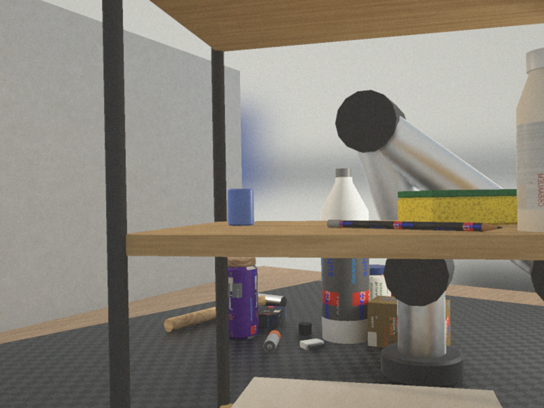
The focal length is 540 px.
Query: From this vantage point, how far off is the bottle near (345, 273)? Answer in a sentence.
Result: It's 0.947 metres away.
Query: If I'm looking through this camera, how far away is the cylinder near (241, 207)? Answer in a sentence.
Result: I'd say 0.515 metres.
Query: Need the farther of the pencil near (413, 225) and the battery near (272, 341) from the camera. Answer in a sentence.
Result: The battery sits farther back.
Query: How far does the bottle near (345, 273) sit from the cylinder near (241, 207)? Tell me briefly.
Result: Looks like 0.476 metres.
Query: Check which of the surface at (432, 286) and the surface at (164, 358) is farther from the camera. Answer in a sentence.
Result: The surface at (164, 358) lies farther out.
Query: Could you figure out which of the surface at (543, 310) and the surface at (194, 24) is farther away? Answer in a sentence.
Result: The farther one is the surface at (543, 310).
Query: Distance of the surface at (277, 325) from the lens? Tell me briefly.
Result: Maybe 1.078 metres.
Query: does the surface at (110, 332) sit further than 0.5 metres away from the lens
True or false?
Result: false
